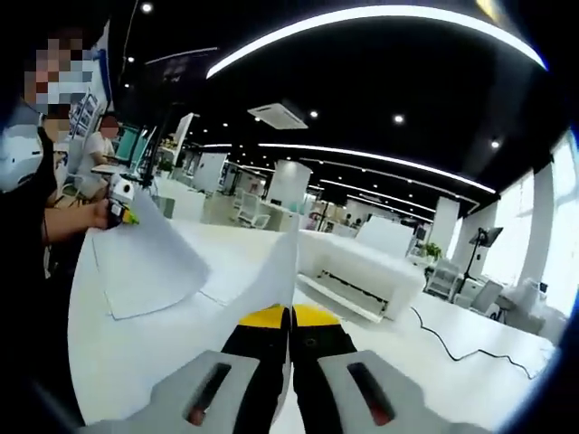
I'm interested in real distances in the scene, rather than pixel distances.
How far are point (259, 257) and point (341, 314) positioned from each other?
0.385 metres

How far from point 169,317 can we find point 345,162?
486.1 centimetres

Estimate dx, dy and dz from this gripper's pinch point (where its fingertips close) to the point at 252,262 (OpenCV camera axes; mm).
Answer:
(-126, 82, 468)

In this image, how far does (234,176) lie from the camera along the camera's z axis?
15.681 feet

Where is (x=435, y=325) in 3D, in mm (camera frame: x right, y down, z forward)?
(363, 263, 310)

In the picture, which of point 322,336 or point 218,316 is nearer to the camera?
point 322,336

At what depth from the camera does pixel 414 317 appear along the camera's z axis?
1.179 feet

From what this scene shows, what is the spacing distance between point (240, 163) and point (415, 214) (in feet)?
16.498

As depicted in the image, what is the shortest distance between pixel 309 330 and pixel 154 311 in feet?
0.916

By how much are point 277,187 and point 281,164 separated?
2.066 ft

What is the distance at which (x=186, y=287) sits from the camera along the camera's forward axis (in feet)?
1.072

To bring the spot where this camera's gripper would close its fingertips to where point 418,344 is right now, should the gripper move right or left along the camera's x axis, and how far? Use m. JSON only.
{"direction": "right", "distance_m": 0.242}

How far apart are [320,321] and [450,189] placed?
5.815m

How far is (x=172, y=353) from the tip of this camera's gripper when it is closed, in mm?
192

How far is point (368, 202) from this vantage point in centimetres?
458.7

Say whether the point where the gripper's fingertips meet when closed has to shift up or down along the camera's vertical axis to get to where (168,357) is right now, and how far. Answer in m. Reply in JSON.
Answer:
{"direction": "down", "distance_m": 0.110}

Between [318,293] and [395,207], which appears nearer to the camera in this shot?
[318,293]

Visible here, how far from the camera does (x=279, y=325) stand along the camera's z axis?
0.284ft

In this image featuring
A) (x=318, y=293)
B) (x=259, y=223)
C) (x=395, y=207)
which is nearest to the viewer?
(x=318, y=293)

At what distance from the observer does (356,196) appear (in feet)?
15.324

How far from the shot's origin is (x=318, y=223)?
4.570 meters

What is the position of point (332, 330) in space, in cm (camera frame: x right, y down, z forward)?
(2.1, 5.3, 7.8)

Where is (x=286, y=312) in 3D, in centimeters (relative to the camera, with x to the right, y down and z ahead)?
(-0.1, 5.4, 10.3)

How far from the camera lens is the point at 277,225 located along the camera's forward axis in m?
3.997

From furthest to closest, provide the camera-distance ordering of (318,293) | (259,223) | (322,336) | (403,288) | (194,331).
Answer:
(259,223), (318,293), (403,288), (194,331), (322,336)

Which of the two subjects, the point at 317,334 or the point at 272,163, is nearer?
the point at 317,334

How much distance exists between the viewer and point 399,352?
9.16 inches
